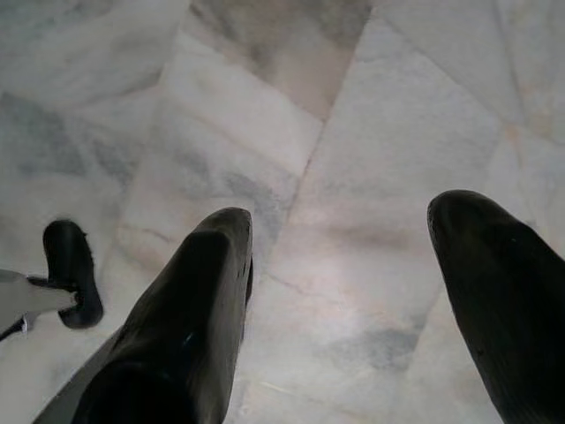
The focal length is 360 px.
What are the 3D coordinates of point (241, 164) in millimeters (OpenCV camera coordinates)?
(-74, -77, 639)

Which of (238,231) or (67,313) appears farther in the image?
(67,313)

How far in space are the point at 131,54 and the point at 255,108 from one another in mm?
235

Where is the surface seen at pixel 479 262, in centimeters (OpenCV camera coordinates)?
(4.2, 1.2, 7.5)

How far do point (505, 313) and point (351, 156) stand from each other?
1.983ft

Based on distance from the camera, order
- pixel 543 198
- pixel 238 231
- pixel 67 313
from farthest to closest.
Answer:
pixel 543 198, pixel 67 313, pixel 238 231

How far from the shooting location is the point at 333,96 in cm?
65.0

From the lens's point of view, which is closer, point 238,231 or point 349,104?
point 238,231

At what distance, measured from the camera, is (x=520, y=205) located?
682 millimetres

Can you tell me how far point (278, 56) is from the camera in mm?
643

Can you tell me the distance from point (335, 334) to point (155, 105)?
0.524 meters

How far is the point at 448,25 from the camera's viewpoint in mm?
665

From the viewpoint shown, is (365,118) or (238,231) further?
(365,118)

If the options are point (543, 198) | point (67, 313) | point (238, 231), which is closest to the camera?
point (238, 231)

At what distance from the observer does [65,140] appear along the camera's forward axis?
618 mm

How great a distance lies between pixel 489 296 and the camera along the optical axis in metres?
0.071

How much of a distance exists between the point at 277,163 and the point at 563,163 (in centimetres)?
55.3

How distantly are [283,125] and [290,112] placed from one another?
27 mm

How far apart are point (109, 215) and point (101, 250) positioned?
0.062 metres

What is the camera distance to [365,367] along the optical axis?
2.181 feet

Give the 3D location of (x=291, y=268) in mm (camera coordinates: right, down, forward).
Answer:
(16, 109, 649)

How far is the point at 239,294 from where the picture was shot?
3.24 inches

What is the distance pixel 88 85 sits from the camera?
62.1 cm
